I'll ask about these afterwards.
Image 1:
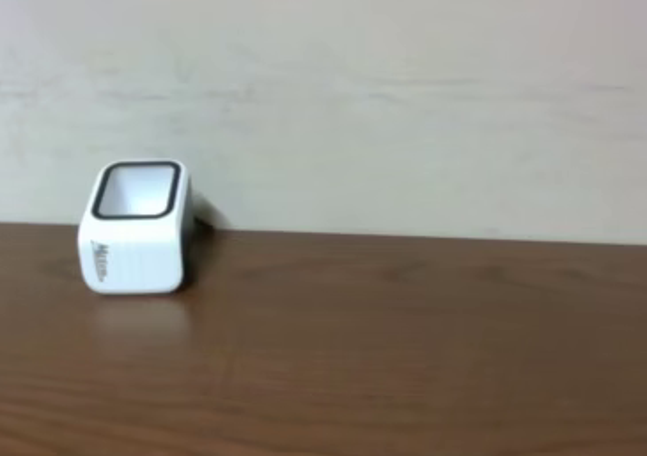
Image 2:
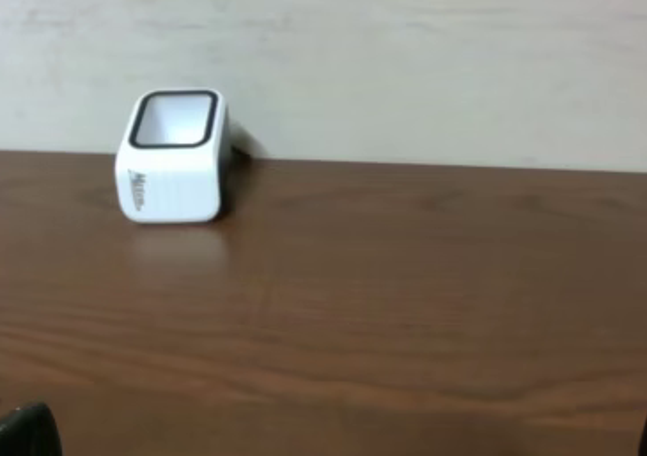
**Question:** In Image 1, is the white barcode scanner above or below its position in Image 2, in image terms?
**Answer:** Below.

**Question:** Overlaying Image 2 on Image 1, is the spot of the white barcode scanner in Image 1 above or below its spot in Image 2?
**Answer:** Below.

